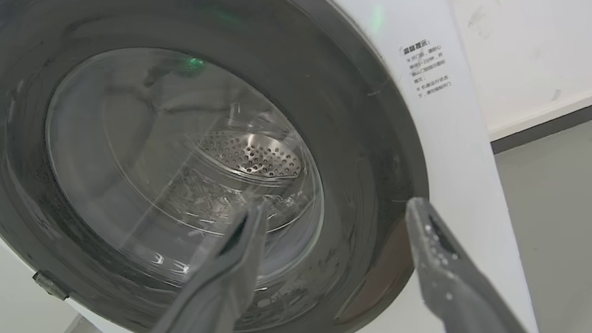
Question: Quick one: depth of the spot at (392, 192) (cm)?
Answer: I'd say 30.0 cm.

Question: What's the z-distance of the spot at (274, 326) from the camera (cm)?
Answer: About 43.8 cm from the camera.

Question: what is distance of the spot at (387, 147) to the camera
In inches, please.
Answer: That's 10.9 in.

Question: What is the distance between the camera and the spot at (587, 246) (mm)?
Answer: It's 593 mm away.

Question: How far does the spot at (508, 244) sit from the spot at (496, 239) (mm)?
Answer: Looks like 18 mm.

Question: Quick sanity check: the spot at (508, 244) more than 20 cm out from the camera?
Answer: Yes.

